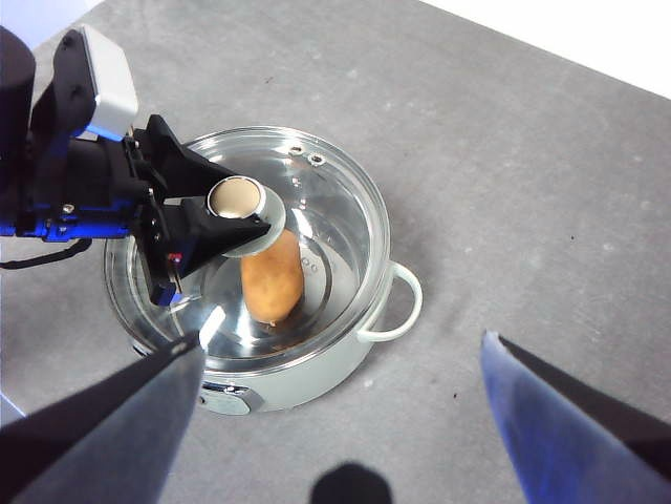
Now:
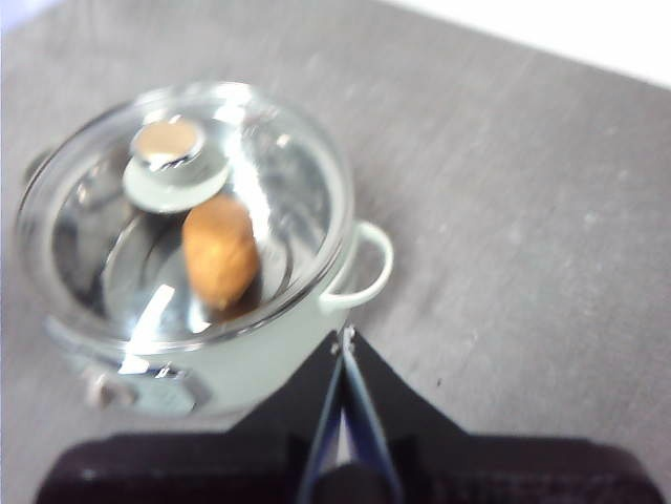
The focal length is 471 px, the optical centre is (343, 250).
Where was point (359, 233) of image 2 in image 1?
[393, 272]
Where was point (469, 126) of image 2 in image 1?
[500, 146]
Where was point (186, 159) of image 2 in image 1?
[251, 216]
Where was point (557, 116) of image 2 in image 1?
[587, 139]
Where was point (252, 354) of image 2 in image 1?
[300, 376]
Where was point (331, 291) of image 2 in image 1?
[368, 326]
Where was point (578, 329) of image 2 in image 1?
[584, 355]
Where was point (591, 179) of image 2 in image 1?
[613, 207]
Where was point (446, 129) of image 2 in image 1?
[478, 149]
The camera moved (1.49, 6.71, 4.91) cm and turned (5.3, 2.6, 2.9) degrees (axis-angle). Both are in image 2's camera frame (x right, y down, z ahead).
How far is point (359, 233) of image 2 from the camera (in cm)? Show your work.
Same point in image 1: (393, 272)
Lens distortion: small
Without the rotation = (393, 272) rotated by (-5.3, -2.6, -2.9) degrees = (374, 314)
Shift in y = 314 - 233 = 81 px
Pixels from centre = 314 - 250 = 64 px
Depth = (focal length * move down - pixels from centre * move ahead) / shift = (471 * 6.71 - 64 * 4.91) / 81 = (3160.41 - 314.24) / 81 = 2846.17 / 81 = 35.1 cm
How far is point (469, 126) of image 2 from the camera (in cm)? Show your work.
Same point in image 1: (500, 146)
Lens distortion: small
Without the rotation = (500, 146) rotated by (-5.3, -2.6, -2.9) degrees = (470, 185)
Shift in y = 185 - 126 = 59 px
Pixels from centre = 185 - 250 = -65 px
Depth = (focal length * move down - pixels from centre * move ahead) / shift = (471 * 6.71 - (-65) * 4.91) / 59 = (3160.41 - (-319.15)) / 59 = 3479.56 / 59 = 59.0 cm
